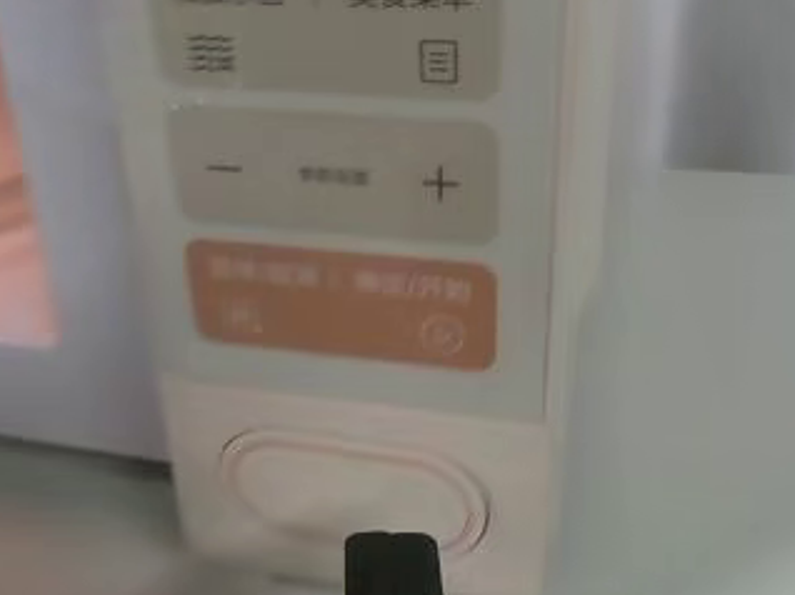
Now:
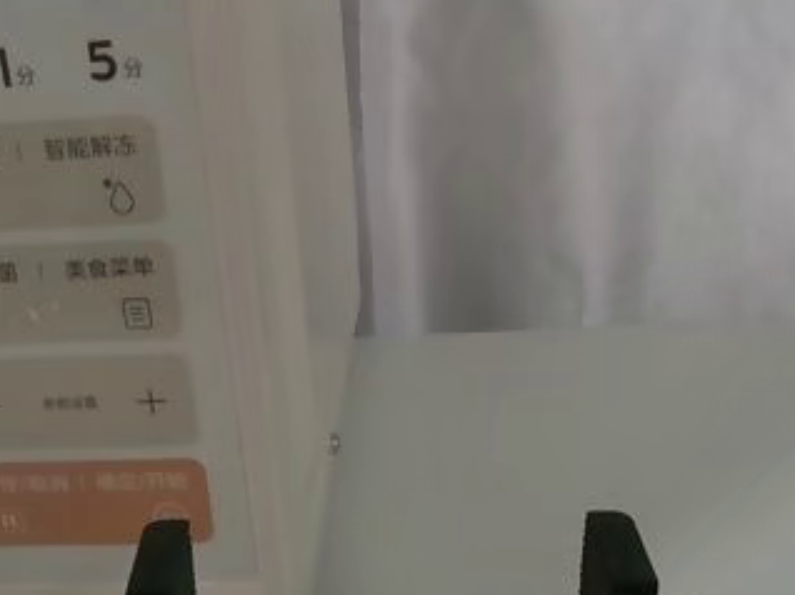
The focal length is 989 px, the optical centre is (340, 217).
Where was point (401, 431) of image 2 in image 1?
[654, 271]
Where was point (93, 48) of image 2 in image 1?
out of view
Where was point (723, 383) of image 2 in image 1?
out of view
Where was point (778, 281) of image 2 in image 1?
out of view
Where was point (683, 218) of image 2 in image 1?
out of view
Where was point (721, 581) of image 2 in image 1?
out of view
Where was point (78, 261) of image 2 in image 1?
out of view
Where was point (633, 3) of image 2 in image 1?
out of view
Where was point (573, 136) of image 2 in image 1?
out of view
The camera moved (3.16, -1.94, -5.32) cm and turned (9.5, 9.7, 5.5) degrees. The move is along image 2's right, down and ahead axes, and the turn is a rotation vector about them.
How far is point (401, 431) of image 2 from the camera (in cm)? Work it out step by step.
In image 1: (654, 271)
Lens distortion: small
With the camera's turn undone = (654, 271) rotated by (-9.5, -9.7, -5.5) degrees = (493, 411)
Disparity in x = 493 - 401 = 92 px
Pixels from centre = 493 - 340 = 153 px
Depth = (focal length * move right - pixels from centre * move ahead) / disparity = (989 * 3.16 - 153 * (-5.32)) / 92 = (3125.24 - (-813.96)) / 92 = 3939.2 / 92 = 42.8 cm
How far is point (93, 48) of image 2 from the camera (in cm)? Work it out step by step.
In image 1: out of view, so can't triangulate
Depth: about 19.5 cm
